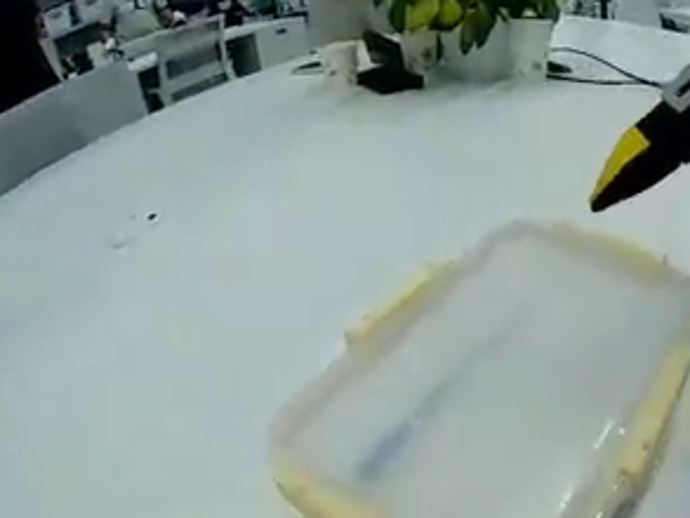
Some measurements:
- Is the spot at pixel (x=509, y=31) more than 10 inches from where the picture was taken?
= yes
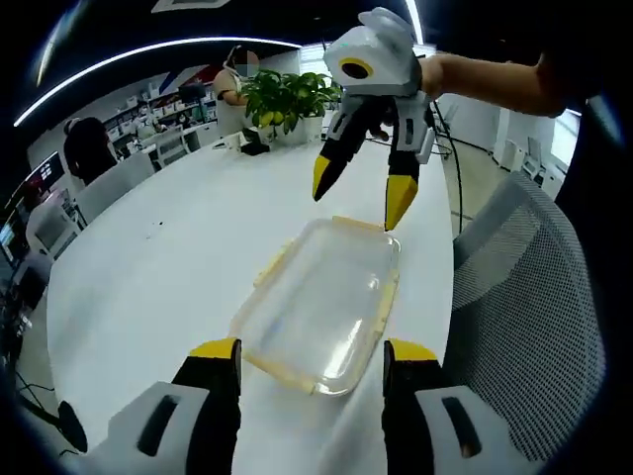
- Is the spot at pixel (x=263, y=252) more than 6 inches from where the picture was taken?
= yes
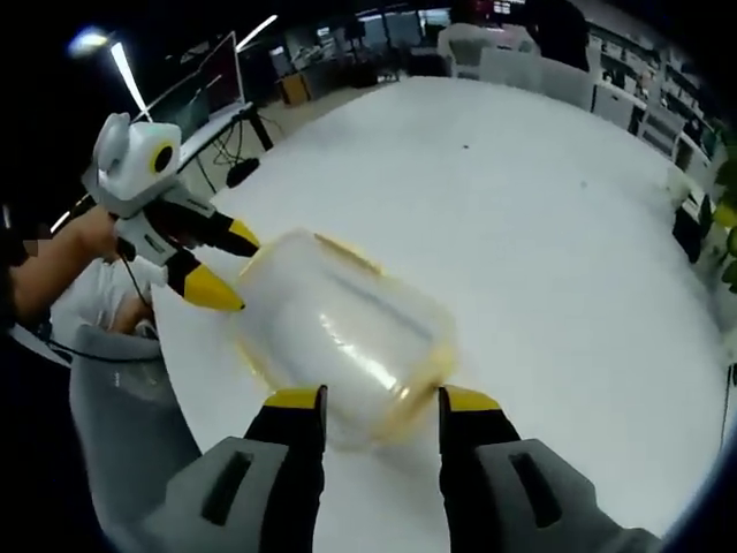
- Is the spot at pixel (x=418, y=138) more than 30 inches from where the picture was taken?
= no
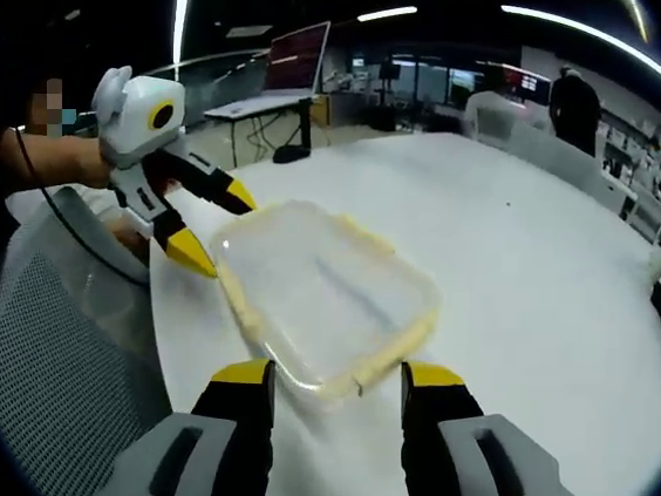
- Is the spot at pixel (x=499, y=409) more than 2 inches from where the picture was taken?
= yes
